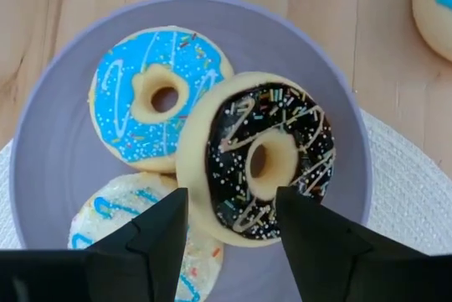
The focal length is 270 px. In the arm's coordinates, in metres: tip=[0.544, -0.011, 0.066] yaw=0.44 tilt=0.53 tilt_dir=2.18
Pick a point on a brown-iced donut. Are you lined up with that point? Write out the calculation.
Brown-iced donut: at (262, 159)
Going straight down, the gripper lands at: (234, 201)
Gap right in the picture ≈ 0.013 m
Gap up in the picture ≈ 0.018 m
Picture right, in the arm's axes = (cos(yaw), sin(yaw)) = (cos(0.44), sin(0.44)) = (0.905, 0.426)
Picture up, in the arm's axes = (-sin(yaw), cos(yaw)) = (-0.426, 0.905)
Move = gap right · picture right + gap up · picture up = 0.013 · (0.905, 0.426) + 0.018 · (-0.426, 0.905) = (0.004, 0.022) m
Goal = tip + move = (0.544, -0.011) + (0.004, 0.022) = (0.548, 0.011) m
Length of the move = √(0.004² + 0.022²) = 0.022 m
Lined up (within 0.02 m)? 0.022 ≥ 0.02, so no
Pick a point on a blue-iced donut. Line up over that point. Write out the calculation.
Blue-iced donut: at (156, 96)
Going straight down, the gripper lands at: (234, 201)
Gap right in the picture ≈ -0.046 m
Gap up in the picture ≈ 0.060 m
Picture right, in the arm's axes = (cos(yaw), sin(yaw)) = (cos(0.44), sin(0.44)) = (0.905, 0.426)
Picture up, in the arm's axes = (-sin(yaw), cos(yaw)) = (-0.426, 0.905)
Move = gap right · picture right + gap up · picture up = -0.046 · (0.905, 0.426) + 0.060 · (-0.426, 0.905) = (-0.067, 0.035) m
Goal = tip + move = (0.544, -0.011) + (-0.067, 0.035) = (0.477, 0.024) m
Length of the move = √((-0.067)² + 0.035²) = 0.076 m
Lined up before the move (within 0.02 m)? 0.076 ≥ 0.02, so no
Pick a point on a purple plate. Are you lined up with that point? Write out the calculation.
Purple plate: at (48, 159)
Going straight down, the gripper lands at: (234, 201)
Gap right in the picture ≈ -0.111 m
Gap up in the picture ≈ 0.025 m
Picture right, in the arm's axes = (cos(yaw), sin(yaw)) = (cos(0.44), sin(0.44)) = (0.905, 0.426)
Picture up, in the arm's axes = (-sin(yaw), cos(yaw)) = (-0.426, 0.905)
Move = gap right · picture right + gap up · picture up = -0.111 · (0.905, 0.426) + 0.025 · (-0.426, 0.905) = (-0.111, -0.025) m
Goal = tip + move = (0.544, -0.011) + (-0.111, -0.025) = (0.433, -0.036) m
Length of the move = √((-0.111)² + (-0.025)²) = 0.114 m
Lined up (within 0.02 m)? 0.114 ≥ 0.02, so no
